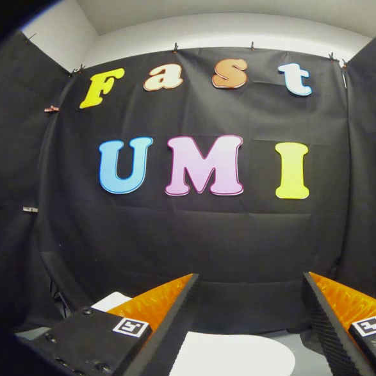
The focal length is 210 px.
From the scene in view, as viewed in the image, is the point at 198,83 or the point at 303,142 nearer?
the point at 303,142

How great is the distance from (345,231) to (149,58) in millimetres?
1753

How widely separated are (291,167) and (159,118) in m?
0.73

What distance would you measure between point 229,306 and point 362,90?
148.0 centimetres

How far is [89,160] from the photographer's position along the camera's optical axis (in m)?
1.08

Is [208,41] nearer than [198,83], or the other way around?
[198,83]

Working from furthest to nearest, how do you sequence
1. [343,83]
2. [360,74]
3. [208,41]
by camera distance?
1. [208,41]
2. [343,83]
3. [360,74]

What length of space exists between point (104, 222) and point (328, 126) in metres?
1.29

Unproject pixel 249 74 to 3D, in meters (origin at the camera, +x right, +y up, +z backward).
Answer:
(0.304, 0.780, -1.039)

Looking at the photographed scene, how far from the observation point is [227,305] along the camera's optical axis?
84.4 cm

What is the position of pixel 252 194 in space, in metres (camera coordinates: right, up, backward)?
(0.277, -0.035, -0.875)

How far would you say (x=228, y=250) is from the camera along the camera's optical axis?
2.820ft

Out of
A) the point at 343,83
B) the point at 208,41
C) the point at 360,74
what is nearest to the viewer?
the point at 360,74

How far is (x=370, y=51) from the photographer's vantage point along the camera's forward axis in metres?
0.55

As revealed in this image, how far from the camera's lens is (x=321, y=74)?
0.94m

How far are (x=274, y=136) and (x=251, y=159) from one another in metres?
0.18

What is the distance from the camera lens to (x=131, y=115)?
1.10m

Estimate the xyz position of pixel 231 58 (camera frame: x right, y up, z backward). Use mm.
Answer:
(203, 962, -1096)

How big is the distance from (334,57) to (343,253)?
5.043 feet

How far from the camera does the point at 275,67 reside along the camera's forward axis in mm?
1015

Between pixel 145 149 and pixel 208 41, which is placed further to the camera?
pixel 208 41

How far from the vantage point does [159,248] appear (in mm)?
936

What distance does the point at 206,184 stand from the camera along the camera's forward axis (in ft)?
3.04
